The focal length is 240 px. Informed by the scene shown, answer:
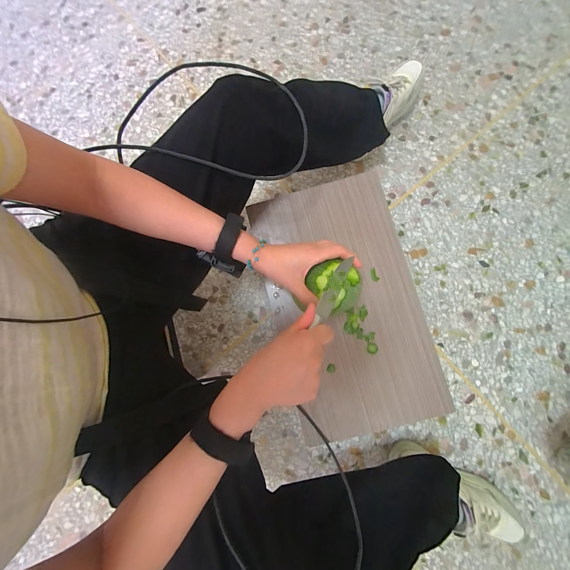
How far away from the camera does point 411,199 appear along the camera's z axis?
0.631 m

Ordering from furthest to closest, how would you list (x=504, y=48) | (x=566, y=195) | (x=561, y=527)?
(x=504, y=48) > (x=566, y=195) > (x=561, y=527)

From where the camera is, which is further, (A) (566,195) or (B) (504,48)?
(B) (504,48)

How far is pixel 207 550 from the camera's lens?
26.2cm

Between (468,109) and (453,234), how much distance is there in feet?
1.216

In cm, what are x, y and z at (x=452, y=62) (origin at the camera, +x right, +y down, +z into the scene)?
(48.9, -64.7, 70.5)

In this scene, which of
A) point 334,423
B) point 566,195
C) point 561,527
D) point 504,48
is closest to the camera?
point 334,423

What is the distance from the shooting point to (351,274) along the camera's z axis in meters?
0.324

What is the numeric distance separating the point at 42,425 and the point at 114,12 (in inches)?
45.72

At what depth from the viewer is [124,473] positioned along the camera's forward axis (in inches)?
12.27

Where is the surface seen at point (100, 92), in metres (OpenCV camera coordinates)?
(-0.551, -0.573, 0.720)

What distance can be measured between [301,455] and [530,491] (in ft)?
1.699

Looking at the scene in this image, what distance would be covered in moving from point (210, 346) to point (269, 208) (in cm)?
36.7

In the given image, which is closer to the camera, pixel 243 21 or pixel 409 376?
pixel 409 376

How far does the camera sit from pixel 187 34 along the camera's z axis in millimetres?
725

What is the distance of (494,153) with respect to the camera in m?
0.650

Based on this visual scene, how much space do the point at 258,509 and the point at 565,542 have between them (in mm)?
740

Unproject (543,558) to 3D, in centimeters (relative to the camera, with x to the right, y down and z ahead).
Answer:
(56.6, 60.0, 53.0)

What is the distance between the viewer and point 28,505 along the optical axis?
167 millimetres

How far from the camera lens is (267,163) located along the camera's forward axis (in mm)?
454

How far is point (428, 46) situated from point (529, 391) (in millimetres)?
976

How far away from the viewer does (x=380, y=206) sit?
49.9 centimetres

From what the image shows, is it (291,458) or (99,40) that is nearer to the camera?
(291,458)
